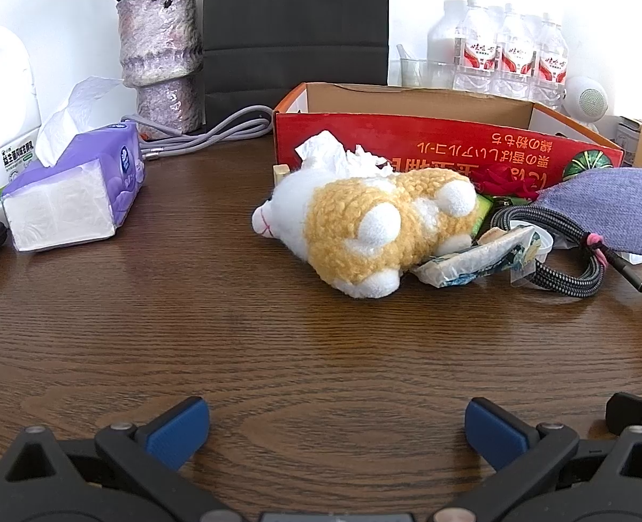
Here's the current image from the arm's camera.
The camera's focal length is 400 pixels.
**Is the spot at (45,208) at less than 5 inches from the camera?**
No.

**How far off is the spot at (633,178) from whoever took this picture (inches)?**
The spot at (633,178) appears at a camera distance of 9.4 inches.

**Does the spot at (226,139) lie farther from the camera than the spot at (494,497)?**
Yes.

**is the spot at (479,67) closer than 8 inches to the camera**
No.

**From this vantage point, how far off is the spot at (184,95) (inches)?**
The spot at (184,95) is at a depth of 21.6 inches.

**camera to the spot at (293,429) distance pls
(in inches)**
The distance between the camera and the spot at (293,429) comes out to 5.8 inches.

